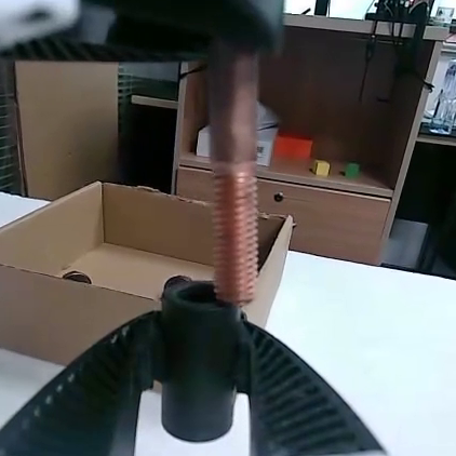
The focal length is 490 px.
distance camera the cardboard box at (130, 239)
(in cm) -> Around 38.4 centimetres
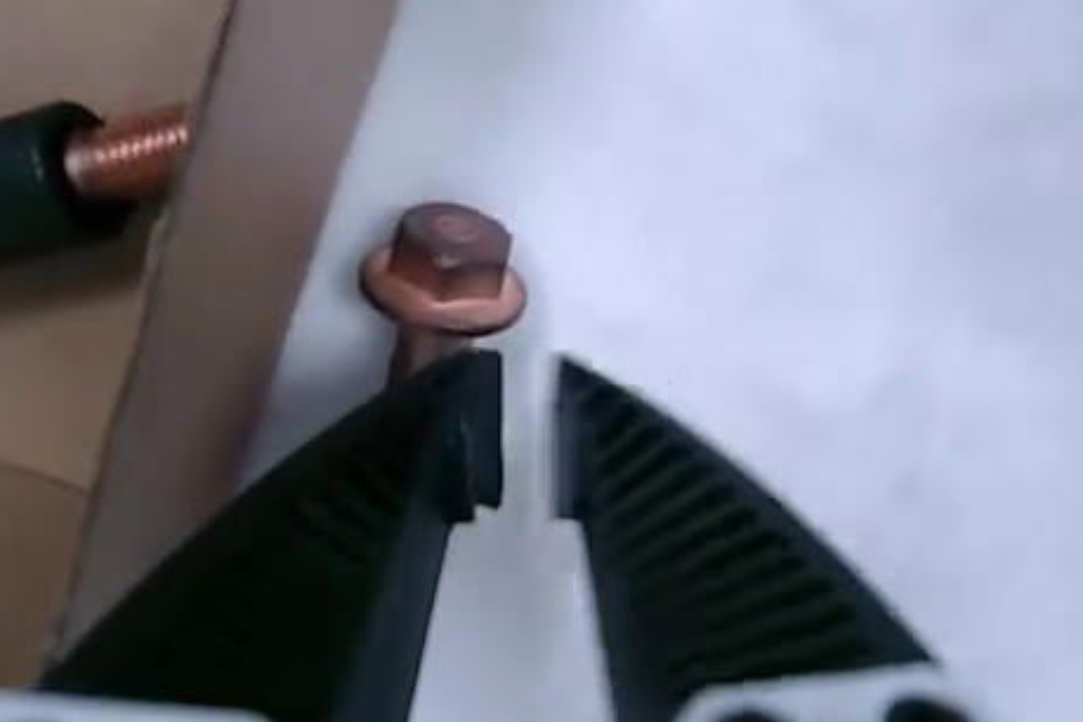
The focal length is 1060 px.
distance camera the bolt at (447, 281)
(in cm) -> Around 12.8 centimetres
